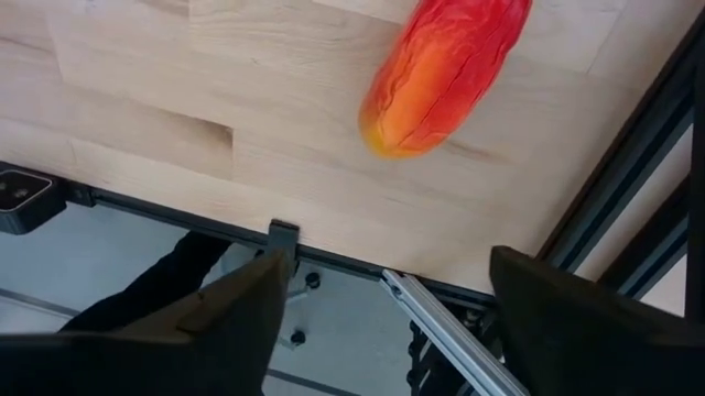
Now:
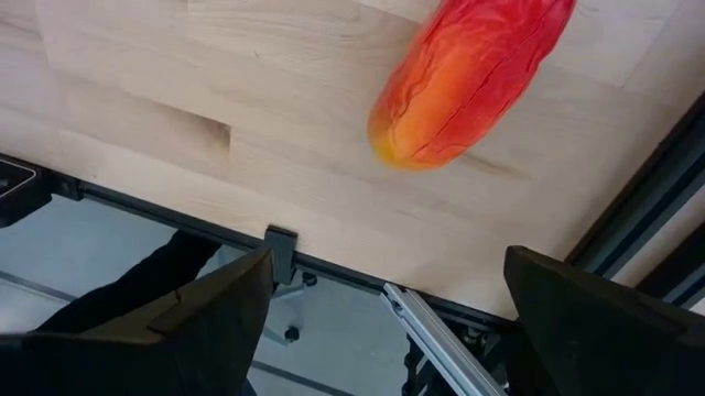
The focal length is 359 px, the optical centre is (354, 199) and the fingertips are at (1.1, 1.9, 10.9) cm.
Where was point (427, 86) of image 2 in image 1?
[409, 80]
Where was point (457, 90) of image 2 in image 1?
[435, 82]
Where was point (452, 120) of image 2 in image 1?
[432, 109]
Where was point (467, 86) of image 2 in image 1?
[443, 78]
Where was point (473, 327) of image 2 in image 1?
[470, 308]
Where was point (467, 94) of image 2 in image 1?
[444, 85]
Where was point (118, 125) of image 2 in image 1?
[127, 133]
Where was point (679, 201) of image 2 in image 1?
[644, 174]
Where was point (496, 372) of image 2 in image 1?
[493, 347]
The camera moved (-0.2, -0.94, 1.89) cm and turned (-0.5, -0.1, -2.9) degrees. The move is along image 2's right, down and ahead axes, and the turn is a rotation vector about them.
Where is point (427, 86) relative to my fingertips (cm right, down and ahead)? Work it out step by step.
Match in image 1: (409, 80)
Lens distortion: small, but the shift is too small to rely on once the turn is undone
Estimated depth ≈ 15.6 cm
Right of the camera = (x - centre x) * depth / focal length = (427 - 354) * 15.6 / 359 = 3.2 cm
Down from the camera = (y - centre y) * depth / focal length = (86 - 199) * 15.6 / 359 = -4.9 cm
Offset = (right, down, depth) - fingertips = (3.2, -4.9, 15.6) - (1.1, 1.9, 10.9) = (2.1, -6.8, 4.7) cm
Between the fingers? no
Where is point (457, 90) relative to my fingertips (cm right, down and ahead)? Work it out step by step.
Match in image 1: (435, 82)
Lens distortion: small
Corrected for the turn = (435, 82) rotated by (0.5, 0.1, 2.9) degrees = (442, 83)
Parallax in x = 442 - 457 = -15 px
Pixels from centre = 442 - 354 = 88 px
Depth = (focal length * move right - pixels from centre * move ahead) / parallax = (359 * (-0.2) - 88 * 1.89) / (-15) = (-71.8 - 166.32) / (-15) = -238.12 / (-15) = 15.9 cm
Right of the camera = (x - centre x) * depth / focal length = (457 - 354) * 15.9 / 359 = 4.6 cm
Down from the camera = (y - centre y) * depth / focal length = (90 - 199) * 15.9 / 359 = -4.8 cm
Offset = (right, down, depth) - fingertips = (4.6, -4.8, 15.9) - (1.1, 1.9, 10.9) = (3.5, -6.7, 5.0) cm
Between the fingers? no
